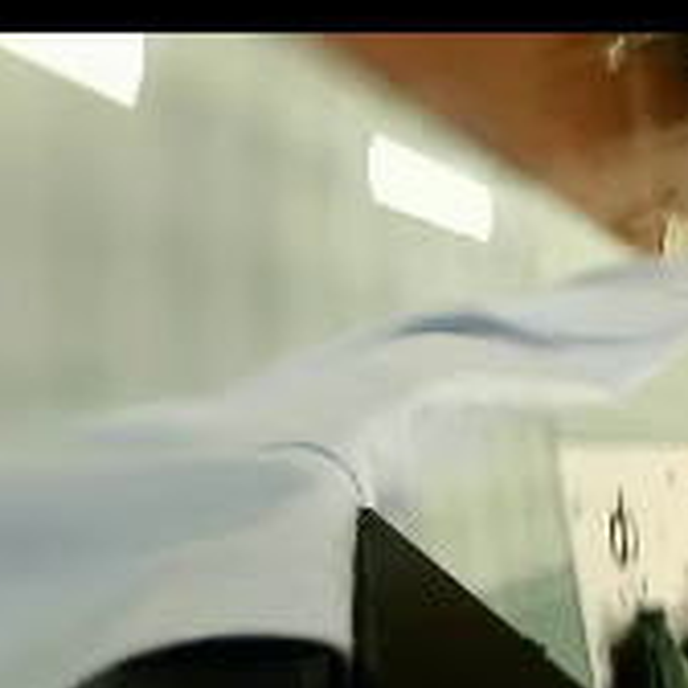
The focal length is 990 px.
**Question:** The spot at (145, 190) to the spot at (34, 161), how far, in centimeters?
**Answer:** Roughly 7.2 centimeters.

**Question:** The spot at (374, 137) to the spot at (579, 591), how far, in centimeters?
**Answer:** Roughly 47.1 centimeters.

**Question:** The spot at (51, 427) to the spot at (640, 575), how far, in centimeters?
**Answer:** Roughly 79.6 centimeters.

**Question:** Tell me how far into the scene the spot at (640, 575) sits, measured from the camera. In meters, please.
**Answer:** Roughly 1.058 meters.

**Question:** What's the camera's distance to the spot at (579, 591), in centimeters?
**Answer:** Roughly 91.3 centimeters.

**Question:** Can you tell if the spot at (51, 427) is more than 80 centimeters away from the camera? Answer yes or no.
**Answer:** No.

